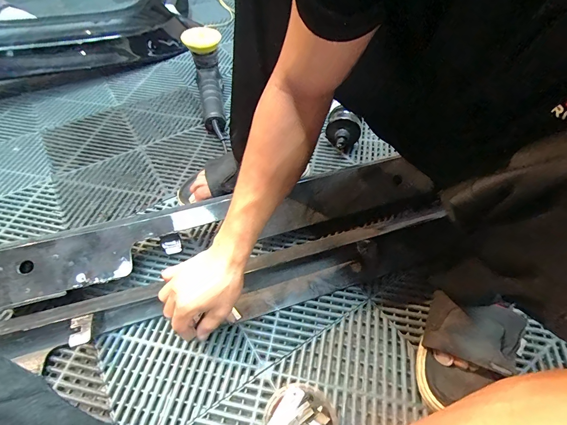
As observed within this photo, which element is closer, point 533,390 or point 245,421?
point 533,390

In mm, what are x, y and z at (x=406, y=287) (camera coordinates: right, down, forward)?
(204, 125, 520)

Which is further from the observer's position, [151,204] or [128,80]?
[128,80]

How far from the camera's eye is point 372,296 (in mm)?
517

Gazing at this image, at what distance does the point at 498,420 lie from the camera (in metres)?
0.211

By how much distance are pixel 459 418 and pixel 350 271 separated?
0.322 metres

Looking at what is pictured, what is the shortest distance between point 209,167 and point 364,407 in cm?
47.6

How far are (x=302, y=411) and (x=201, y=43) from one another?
2.751 ft

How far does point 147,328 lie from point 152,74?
79.0 cm

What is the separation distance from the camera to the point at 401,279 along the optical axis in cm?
53.1

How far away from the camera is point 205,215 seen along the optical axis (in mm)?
549

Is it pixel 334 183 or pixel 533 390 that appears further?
pixel 334 183

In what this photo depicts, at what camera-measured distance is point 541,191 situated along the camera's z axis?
6.59 inches

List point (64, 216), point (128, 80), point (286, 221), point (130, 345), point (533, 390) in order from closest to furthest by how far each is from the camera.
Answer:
point (533, 390), point (130, 345), point (286, 221), point (64, 216), point (128, 80)

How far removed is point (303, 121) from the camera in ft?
1.203

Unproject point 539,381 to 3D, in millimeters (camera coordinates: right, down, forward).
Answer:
(184, 121, 224)

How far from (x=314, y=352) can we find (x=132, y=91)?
848 millimetres

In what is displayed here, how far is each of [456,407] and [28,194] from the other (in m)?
0.817

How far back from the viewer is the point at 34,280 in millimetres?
470

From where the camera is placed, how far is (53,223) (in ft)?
2.038

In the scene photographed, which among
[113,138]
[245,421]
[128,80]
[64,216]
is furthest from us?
[128,80]

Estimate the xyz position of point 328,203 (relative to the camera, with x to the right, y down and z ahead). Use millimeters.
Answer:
(86, -17, 598)

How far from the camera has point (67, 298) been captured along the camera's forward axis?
1.624 ft
